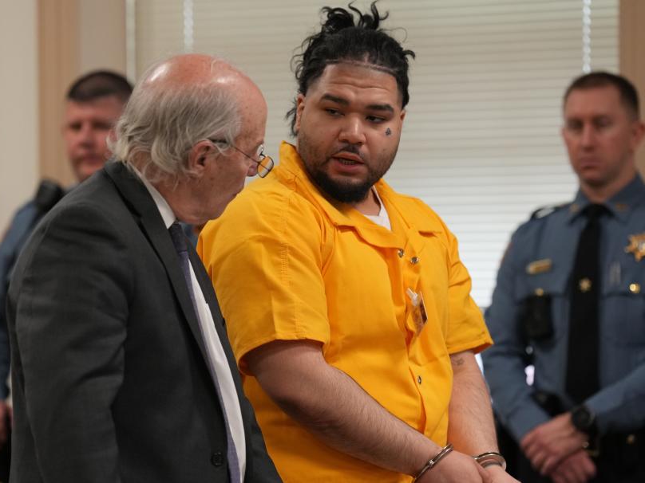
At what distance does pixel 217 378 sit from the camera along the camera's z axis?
3.05 m

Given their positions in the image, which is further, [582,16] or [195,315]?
[582,16]

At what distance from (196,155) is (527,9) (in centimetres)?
437

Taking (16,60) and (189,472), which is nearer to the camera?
(189,472)

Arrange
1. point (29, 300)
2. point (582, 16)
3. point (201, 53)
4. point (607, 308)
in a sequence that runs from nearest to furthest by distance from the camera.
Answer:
point (29, 300) < point (201, 53) < point (607, 308) < point (582, 16)

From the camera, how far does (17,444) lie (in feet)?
9.26

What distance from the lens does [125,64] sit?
765 cm

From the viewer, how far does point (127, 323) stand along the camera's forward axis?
2819 mm

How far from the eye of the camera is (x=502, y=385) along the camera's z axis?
20.0 ft

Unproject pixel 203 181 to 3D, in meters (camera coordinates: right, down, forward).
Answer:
(-0.18, -0.09, 3.11)

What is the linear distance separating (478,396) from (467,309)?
193mm

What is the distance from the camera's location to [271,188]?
3.65m

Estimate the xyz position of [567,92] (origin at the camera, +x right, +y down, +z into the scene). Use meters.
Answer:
(0.79, -0.48, 6.49)

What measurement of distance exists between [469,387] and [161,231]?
120cm

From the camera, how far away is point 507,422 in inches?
237

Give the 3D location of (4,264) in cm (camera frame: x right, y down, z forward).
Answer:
(-100, 7, 638)

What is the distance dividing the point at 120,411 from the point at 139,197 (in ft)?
1.16

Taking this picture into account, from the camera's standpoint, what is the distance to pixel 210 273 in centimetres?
357

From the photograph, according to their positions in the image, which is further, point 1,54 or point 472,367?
point 1,54

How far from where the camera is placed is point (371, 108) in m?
3.68

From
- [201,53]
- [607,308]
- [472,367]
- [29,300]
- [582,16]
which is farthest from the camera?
[582,16]

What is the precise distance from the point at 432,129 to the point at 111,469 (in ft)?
15.8

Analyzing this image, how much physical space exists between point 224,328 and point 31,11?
448 centimetres
